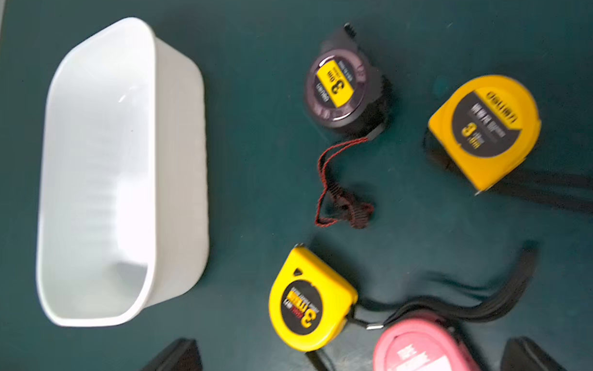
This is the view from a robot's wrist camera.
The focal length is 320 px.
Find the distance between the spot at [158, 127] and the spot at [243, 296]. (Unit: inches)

~6.0 inches

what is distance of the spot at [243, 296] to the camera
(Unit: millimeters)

~303 millimeters

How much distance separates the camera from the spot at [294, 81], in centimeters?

~29.8 centimeters

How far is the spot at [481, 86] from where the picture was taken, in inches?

~7.4 inches

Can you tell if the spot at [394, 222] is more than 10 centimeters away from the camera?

yes

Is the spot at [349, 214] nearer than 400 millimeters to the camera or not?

yes

